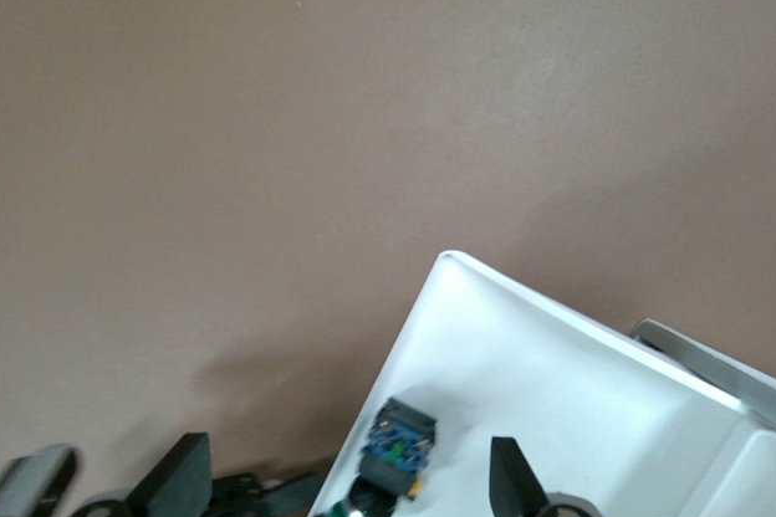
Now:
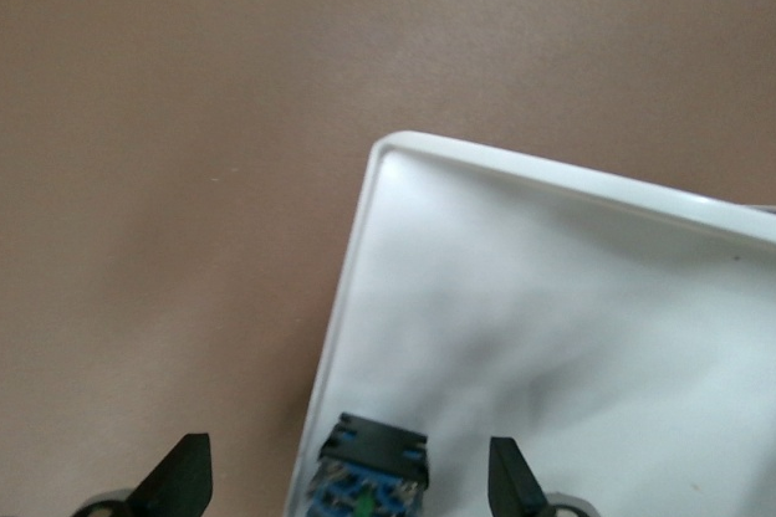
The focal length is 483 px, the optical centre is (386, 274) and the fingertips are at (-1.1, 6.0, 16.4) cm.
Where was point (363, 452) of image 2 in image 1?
[403, 418]
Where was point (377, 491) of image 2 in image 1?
[407, 441]
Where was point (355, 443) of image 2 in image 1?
[398, 413]
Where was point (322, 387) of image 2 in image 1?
[382, 380]
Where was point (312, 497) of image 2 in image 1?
[369, 438]
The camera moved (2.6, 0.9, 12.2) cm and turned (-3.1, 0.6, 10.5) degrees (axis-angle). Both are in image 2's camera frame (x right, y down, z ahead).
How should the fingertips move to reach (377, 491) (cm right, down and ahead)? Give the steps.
Match in image 1: (407, 441)
Lens distortion: small
Corrected for the turn = (407, 441) rotated by (3.1, -0.6, -10.5) degrees = (429, 406)
Shift in y = 406 − 491 = -85 px
Pixels from centre = 406 − 274 = 132 px
Depth = (focal length × move down − pixels from centre × move ahead) / shift = (483 × 0.9 − 132 × 12.2) / (-85) = (434.7 − 1610.4) / (-85) = -1175.7 / (-85) = 13.8 cm
Right of the camera = (x − centre x) × depth / focal length = (377 − 386) × 13.8 / 483 = -0.3 cm
Down from the camera = (y − centre y) × depth / focal length = (491 − 274) × 13.8 / 483 = 6.2 cm
Offset = (right, down, depth) − fingertips = (-0.3, 6.2, 13.8) − (-1.1, 6.0, 16.4) = (0.8, 0.2, -2.6) cm
Would closing now pinch that exact spot? maybe
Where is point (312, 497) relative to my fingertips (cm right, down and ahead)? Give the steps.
Match in image 1: (369, 438)
Lens distortion: small
Corrected for the turn = (369, 438) rotated by (3.1, -0.6, -10.5) degrees = (392, 410)
Shift in y = 410 − 497 = -87 px
Pixels from centre = 410 − 274 = 136 px
Depth = (focal length × move down − pixels from centre × move ahead) / shift = (483 × 0.9 − 136 × 12.2) / (-87) = (434.7 − 1659.2) / (-87) = -1224.5 / (-87) = 14.1 cm
Right of the camera = (x − centre x) × depth / focal length = (312 − 386) × 14.1 / 483 = -2.2 cm
Down from the camera = (y − centre y) × depth / focal length = (497 − 274) × 14.1 / 483 = 6.5 cm
Offset = (right, down, depth) − fingertips = (-2.2, 6.5, 14.1) − (-1.1, 6.0, 16.4) = (-1.1, 0.5, -2.3) cm
Would closing now pinch that exact spot? yes
